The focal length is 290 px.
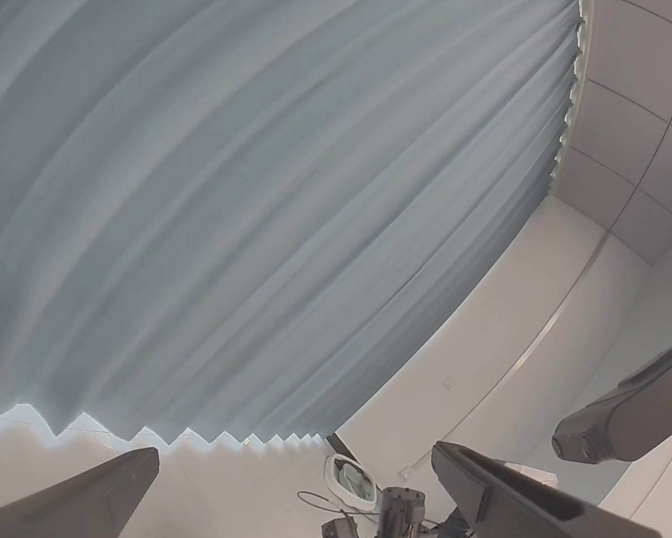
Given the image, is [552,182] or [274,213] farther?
[552,182]

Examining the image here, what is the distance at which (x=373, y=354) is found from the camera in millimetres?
1428

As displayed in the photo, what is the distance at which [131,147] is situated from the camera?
1.123 ft

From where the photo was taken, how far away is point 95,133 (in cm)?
31.4

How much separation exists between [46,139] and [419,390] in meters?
2.220

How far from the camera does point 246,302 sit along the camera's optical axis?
67.4cm

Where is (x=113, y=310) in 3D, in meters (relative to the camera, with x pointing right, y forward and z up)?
(-0.419, 0.458, -0.070)

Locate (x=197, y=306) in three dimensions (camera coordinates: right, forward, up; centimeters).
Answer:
(-31.7, 62.8, -8.3)

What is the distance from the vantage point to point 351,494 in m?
1.391

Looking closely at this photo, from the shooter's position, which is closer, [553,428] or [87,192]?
[87,192]

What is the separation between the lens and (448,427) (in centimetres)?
182.6

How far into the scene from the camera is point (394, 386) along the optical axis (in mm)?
2014

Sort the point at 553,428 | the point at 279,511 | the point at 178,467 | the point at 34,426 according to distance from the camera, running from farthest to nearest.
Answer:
the point at 553,428 → the point at 279,511 → the point at 178,467 → the point at 34,426

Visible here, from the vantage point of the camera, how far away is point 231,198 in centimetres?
51.0

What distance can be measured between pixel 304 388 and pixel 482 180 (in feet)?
3.708

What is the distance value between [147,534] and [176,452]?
1.166 ft

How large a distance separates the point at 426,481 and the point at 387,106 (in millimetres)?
2180

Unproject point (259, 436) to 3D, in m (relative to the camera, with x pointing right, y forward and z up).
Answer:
(-0.343, 1.211, -0.780)

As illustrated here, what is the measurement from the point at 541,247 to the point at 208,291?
93.00 inches

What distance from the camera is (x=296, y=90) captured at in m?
0.506

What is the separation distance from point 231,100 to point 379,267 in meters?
0.695

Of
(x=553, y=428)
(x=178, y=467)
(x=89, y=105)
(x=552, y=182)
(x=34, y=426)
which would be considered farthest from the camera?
(x=552, y=182)

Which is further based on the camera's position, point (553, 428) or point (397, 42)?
point (553, 428)
